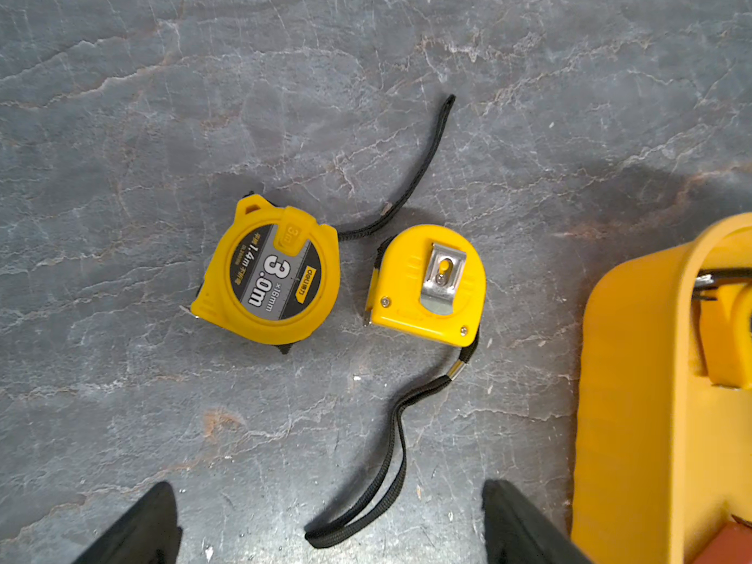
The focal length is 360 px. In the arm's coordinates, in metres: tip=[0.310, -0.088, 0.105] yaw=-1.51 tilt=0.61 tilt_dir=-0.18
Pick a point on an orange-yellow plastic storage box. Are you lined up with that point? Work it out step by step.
Orange-yellow plastic storage box: pixel (680, 462)
Going straight down, the gripper lands at: (297, 427)
Error right in the image ≈ 0.150 m
Error up in the image ≈ -0.006 m
Image right, in the arm's axes = (cos(yaw), sin(yaw)) = (cos(-1.51), sin(-1.51)) = (0.061, -0.998)
Image up, in the arm's axes = (-sin(yaw), cos(yaw)) = (0.998, 0.061)
Move = error right * image right + error up * image up = 0.150 * (0.061, -0.998) + (-0.006) * (0.998, 0.061) = (0.003, -0.150) m
Target = tip + move = (0.310, -0.088) + (0.003, -0.150) = (0.313, -0.238) m
Distance to move = sqrt(0.003^2 + (-0.150)^2) = 0.150 m
Lined up (within 0.02 m)? 0.150 >= 0.02, so no
